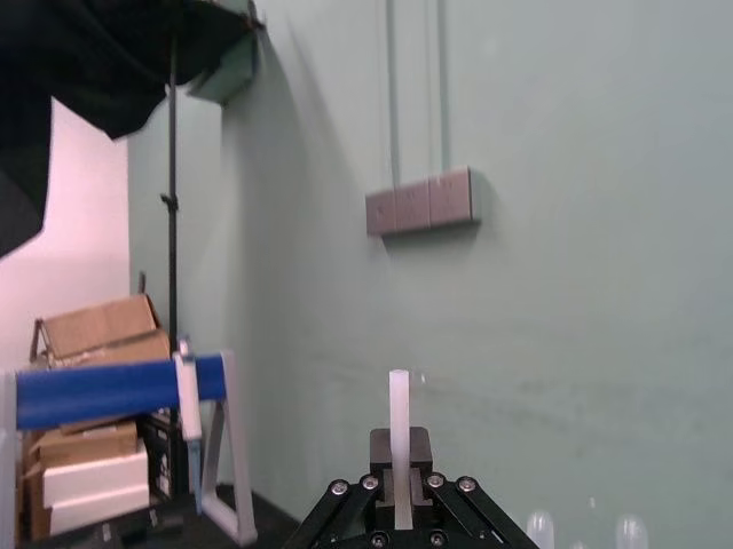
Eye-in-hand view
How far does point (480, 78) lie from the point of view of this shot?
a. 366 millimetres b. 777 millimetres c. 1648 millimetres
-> b
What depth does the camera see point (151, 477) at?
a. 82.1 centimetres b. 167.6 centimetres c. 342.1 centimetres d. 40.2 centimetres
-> b
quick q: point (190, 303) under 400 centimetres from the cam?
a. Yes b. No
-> a
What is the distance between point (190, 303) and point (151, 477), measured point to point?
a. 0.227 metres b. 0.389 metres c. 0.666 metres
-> c
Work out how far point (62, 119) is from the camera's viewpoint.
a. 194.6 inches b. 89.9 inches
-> b
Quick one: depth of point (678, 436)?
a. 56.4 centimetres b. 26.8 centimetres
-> a
